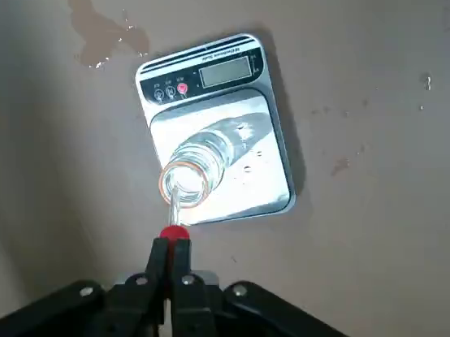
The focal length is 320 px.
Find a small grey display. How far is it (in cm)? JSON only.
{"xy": [234, 69], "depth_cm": 33.6}
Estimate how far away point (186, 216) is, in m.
0.384
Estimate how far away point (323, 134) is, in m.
0.350
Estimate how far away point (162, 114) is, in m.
0.355
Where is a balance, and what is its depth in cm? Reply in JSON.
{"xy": [214, 83], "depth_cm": 34.4}
